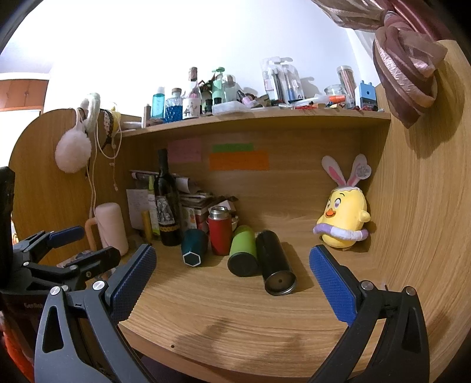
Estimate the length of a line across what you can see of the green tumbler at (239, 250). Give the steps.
Actual size ~ 5.9 cm
Edge pixels: (229, 252), (256, 249)
Size in the image = sqrt((256 - 229)**2 + (252 - 249)**2) = 27 px
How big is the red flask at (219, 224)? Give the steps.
Actual size ~ 13.4 cm
Edge pixels: (218, 205), (221, 255)
Size in the image = sqrt((221 - 218)**2 + (255 - 205)**2) = 50 px
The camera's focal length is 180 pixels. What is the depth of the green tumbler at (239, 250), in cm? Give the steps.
Depth = focal length * actual size / size in the image = 180 * 5.9 / 27 = 39.3 cm
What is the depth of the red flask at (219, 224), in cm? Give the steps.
Depth = focal length * actual size / size in the image = 180 * 13.4 / 50 = 48.2 cm
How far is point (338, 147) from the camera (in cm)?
49.6
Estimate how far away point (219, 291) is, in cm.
33.0
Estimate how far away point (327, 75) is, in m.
0.462
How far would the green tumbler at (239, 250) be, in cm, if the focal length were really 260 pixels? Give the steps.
Depth = focal length * actual size / size in the image = 260 * 5.9 / 27 = 56.8 cm
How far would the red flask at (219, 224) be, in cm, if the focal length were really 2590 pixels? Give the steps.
Depth = focal length * actual size / size in the image = 2590 * 13.4 / 50 = 694.1 cm
